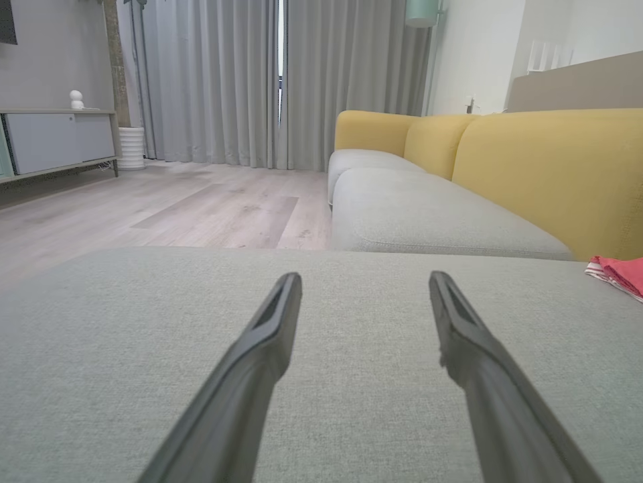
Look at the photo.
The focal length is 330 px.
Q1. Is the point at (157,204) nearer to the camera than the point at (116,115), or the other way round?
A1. point at (157,204)

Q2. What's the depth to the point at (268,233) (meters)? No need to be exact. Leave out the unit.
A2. 1.7

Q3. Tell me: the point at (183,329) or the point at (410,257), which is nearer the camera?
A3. point at (183,329)

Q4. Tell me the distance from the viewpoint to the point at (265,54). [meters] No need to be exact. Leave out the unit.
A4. 3.4

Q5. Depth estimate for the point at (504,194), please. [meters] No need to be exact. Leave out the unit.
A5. 1.1

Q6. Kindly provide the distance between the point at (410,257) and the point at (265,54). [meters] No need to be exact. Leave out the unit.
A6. 3.6

